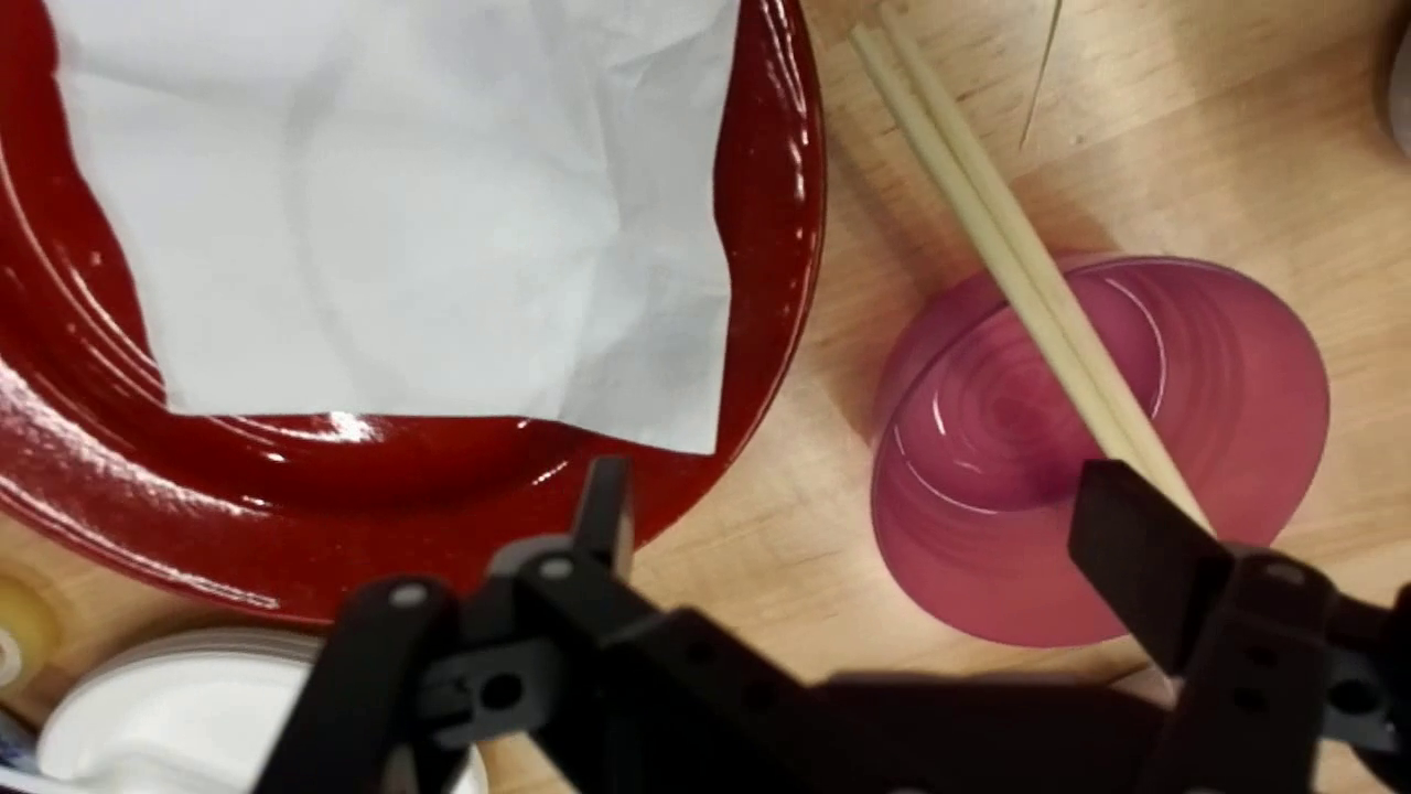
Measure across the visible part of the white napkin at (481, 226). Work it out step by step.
Physical size ≈ 15.9 cm
Endpoints: (112, 226), (714, 226)
Size in the image = 714 - 112 = 602 px
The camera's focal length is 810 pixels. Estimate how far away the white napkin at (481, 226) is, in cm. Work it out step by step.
Distance from the camera = focal length × physical size / size in the image = 810 × 15.9 / 602 = 21.4 cm
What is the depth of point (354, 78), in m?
0.197
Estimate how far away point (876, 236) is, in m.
0.229
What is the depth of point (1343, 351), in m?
0.251
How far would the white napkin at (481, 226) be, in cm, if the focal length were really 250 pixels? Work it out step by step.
Distance from the camera = focal length × physical size / size in the image = 250 × 15.9 / 602 = 6.6 cm
